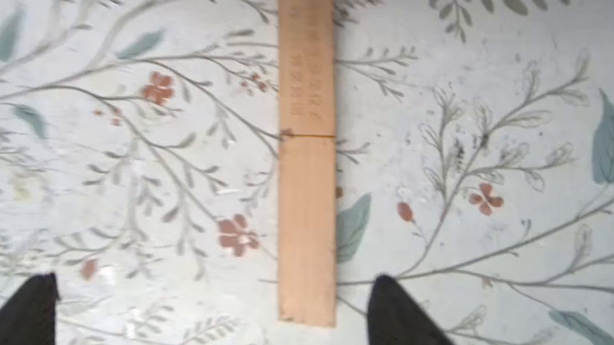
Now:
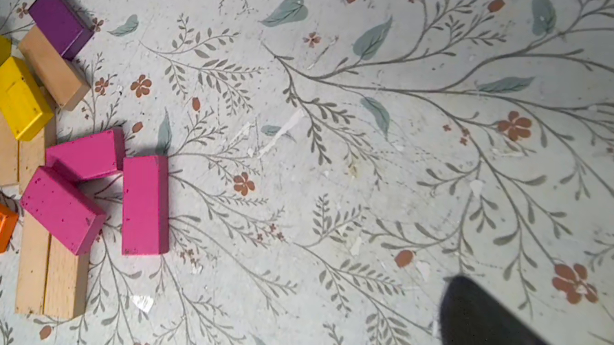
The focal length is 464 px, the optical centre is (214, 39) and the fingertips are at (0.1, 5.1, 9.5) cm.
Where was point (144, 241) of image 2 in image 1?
out of view
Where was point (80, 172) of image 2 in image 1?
out of view
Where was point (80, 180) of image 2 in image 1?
out of view
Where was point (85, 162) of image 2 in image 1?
out of view
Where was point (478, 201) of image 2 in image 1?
[142, 182]
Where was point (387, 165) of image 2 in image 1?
[53, 175]
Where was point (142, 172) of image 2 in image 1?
out of view
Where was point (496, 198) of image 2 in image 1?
[156, 174]
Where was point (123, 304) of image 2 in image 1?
out of view
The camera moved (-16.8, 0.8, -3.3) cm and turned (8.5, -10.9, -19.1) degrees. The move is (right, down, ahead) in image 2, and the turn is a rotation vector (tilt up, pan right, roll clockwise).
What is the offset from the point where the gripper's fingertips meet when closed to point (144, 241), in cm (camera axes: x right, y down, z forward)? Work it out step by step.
Same point in image 1: out of view, so can't triangulate
Depth by eye ≈ 30.6 cm
Right of the camera ≈ -4.6 cm
Down from the camera ≈ 12.4 cm
Offset = (right, down, depth) − fingertips = (-4.6, 12.4, 30.6) − (0.1, 5.1, 9.5) = (-4.7, 7.3, 21.1) cm
Between the fingers? no
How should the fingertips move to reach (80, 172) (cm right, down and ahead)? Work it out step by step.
Same point in image 1: out of view, so can't triangulate
Depth by eye ≈ 33.8 cm
Right of the camera ≈ -9.8 cm
Down from the camera ≈ 9.1 cm
Offset = (right, down, depth) − fingertips = (-9.8, 9.1, 33.8) − (0.1, 5.1, 9.5) = (-9.9, 4.0, 24.3) cm
Between the fingers? no
